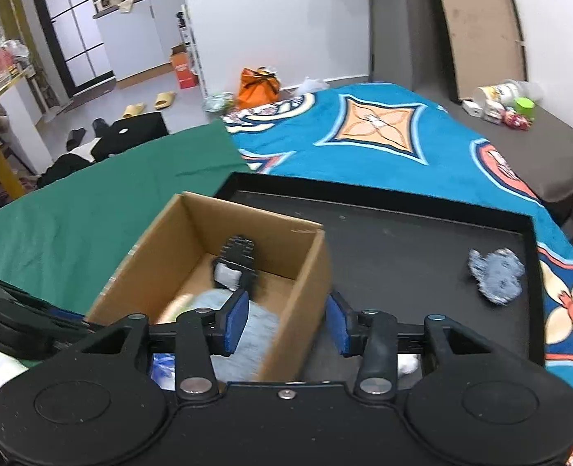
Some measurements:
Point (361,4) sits 46.3 in from the camera.
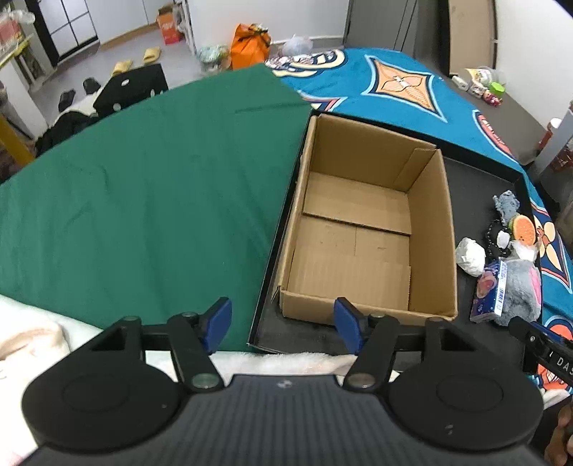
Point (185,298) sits 10.9 in from the camera.
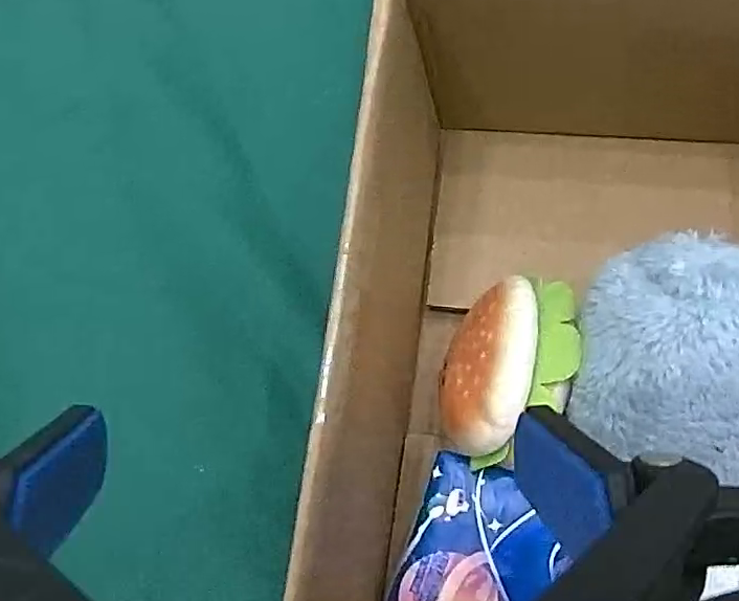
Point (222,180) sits 12.1 in from the camera.
